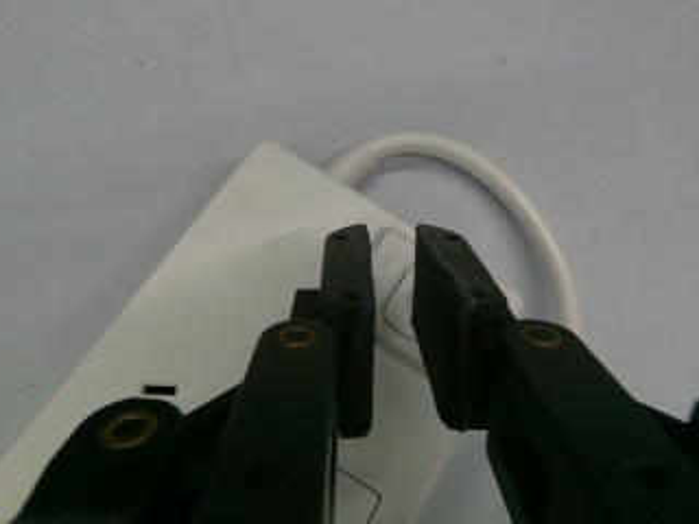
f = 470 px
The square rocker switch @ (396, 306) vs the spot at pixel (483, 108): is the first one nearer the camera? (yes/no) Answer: yes
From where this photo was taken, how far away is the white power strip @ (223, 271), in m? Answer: 0.120 meters
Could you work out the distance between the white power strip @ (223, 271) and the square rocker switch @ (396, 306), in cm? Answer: 4.4 centimeters
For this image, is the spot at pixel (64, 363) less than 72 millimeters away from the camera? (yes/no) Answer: no
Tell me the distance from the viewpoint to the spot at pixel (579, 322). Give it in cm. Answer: 13.2 centimeters
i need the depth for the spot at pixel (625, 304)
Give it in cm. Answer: 15.1 centimeters
